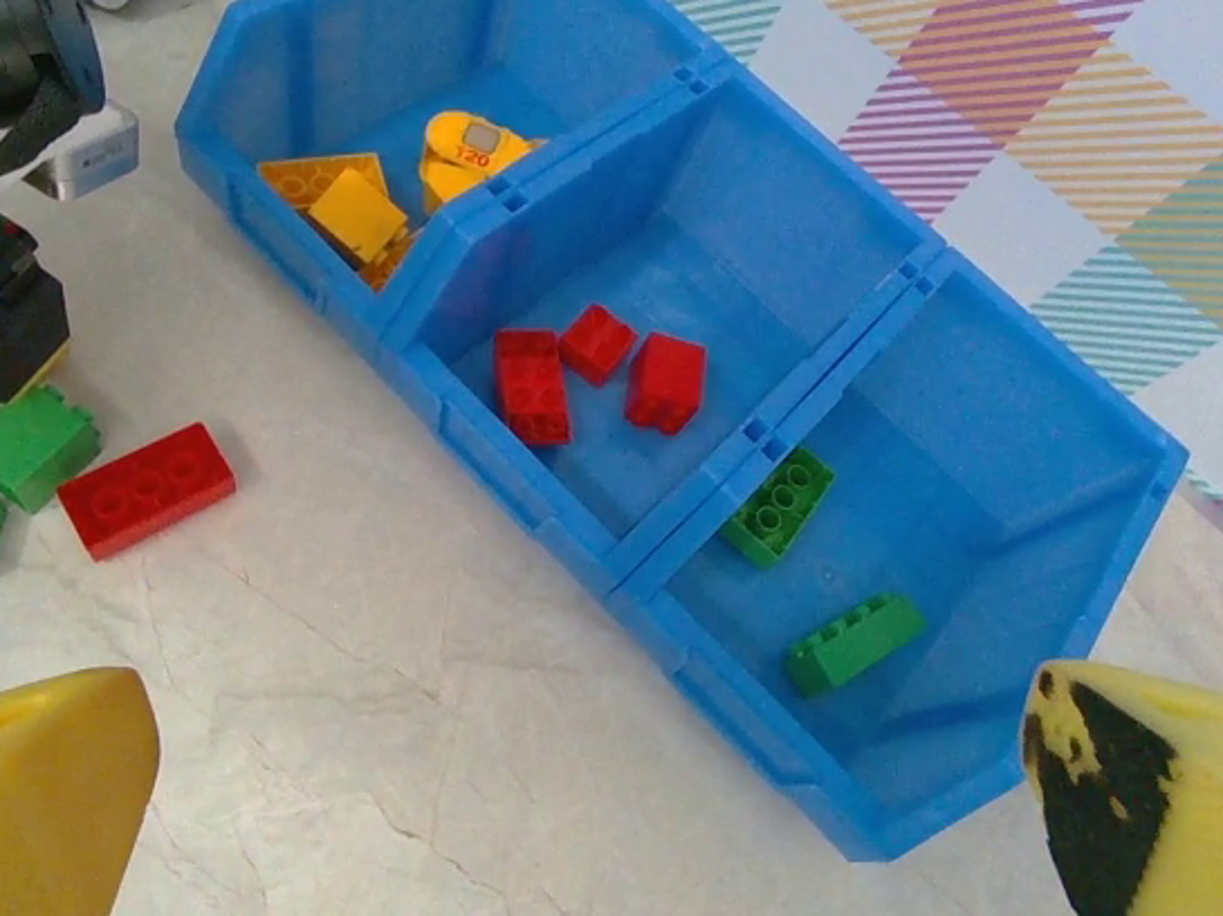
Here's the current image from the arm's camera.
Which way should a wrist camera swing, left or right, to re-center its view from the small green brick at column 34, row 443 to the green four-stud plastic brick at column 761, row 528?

right

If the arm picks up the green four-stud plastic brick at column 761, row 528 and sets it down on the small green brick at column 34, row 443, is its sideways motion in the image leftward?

yes

